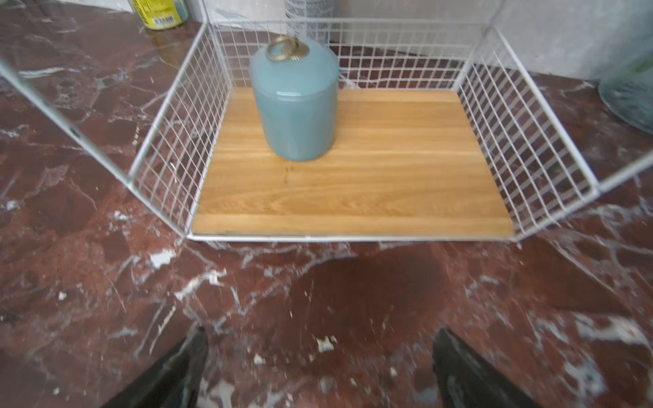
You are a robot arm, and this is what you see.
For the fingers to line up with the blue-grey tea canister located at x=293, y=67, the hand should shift 21 millimeters to the left.
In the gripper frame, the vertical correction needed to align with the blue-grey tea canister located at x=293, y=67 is 98 millimeters up.
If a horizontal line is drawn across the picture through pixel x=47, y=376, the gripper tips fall above it.
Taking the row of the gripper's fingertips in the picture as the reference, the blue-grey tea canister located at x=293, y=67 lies above it.
